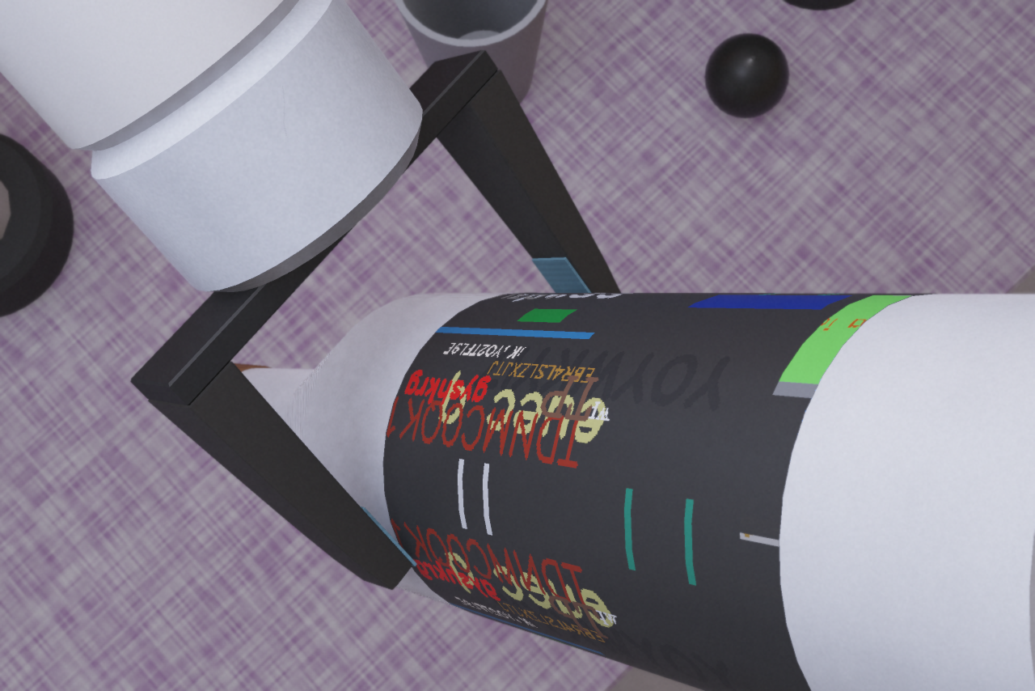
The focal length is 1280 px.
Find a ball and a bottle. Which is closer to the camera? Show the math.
Ball: at (746, 75), depth ≈ 59.2 cm
Bottle: at (704, 476), depth ≈ 20.5 cm
Compare the depths: 20.5 < 59.2
Answer: bottle
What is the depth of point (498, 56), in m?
0.55
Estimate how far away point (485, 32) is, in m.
0.64
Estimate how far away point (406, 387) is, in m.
0.28
